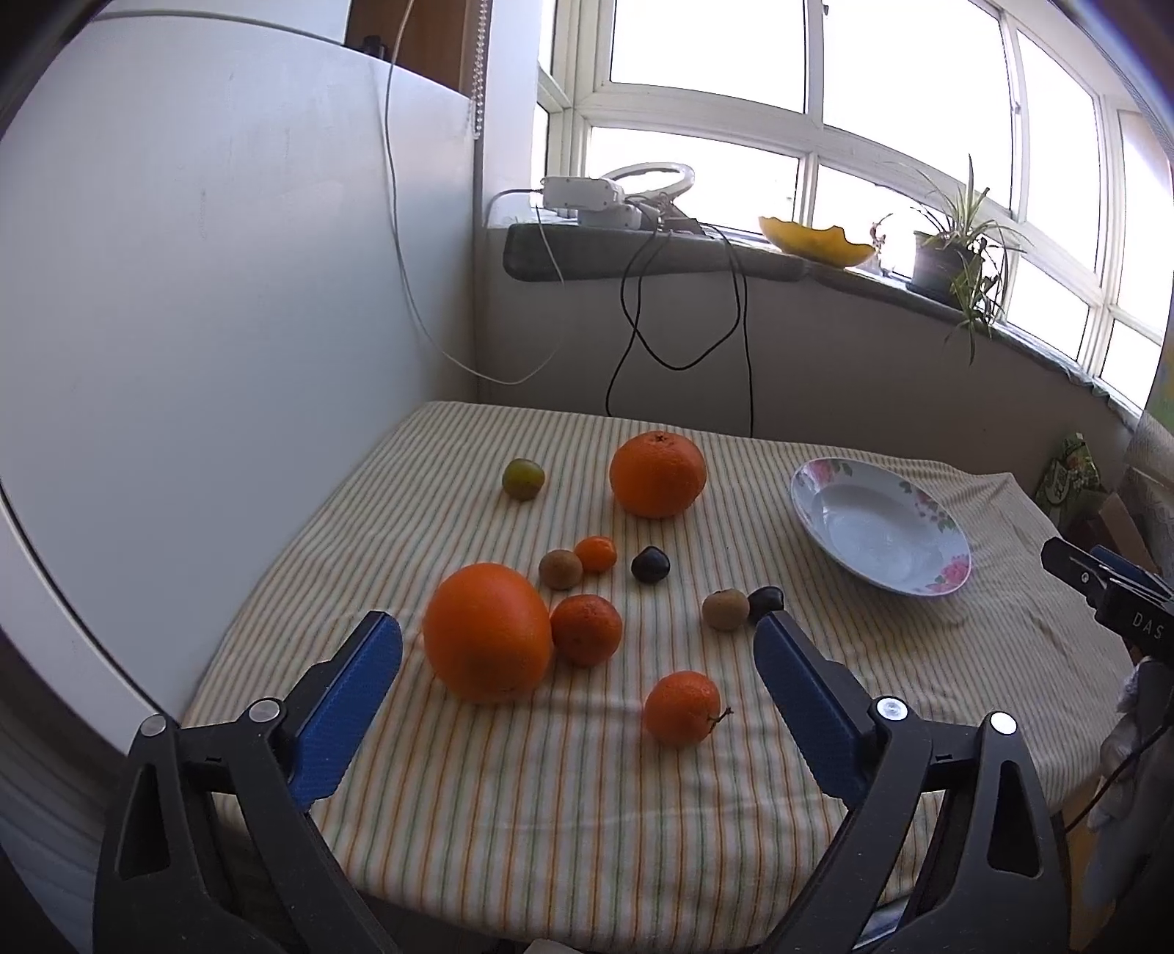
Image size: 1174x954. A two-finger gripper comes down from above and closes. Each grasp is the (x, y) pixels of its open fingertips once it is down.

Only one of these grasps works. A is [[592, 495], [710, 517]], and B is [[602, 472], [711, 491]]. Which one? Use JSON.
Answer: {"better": "B", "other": "misses"}

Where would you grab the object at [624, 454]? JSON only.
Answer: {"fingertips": [[602, 467], [712, 490]]}

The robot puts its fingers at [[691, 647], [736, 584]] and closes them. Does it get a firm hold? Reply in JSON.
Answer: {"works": true}

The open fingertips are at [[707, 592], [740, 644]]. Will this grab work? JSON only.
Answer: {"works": true}

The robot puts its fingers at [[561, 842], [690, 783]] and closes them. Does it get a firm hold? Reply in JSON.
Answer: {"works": false, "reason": "misses"}

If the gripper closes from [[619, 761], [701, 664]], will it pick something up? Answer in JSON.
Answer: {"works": true}

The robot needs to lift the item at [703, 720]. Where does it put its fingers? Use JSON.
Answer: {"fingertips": [[625, 696], [735, 743]]}

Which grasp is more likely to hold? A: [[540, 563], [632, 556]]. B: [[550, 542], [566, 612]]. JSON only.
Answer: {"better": "B", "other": "slips"}

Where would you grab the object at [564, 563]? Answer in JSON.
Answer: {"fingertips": [[506, 570], [614, 577]]}

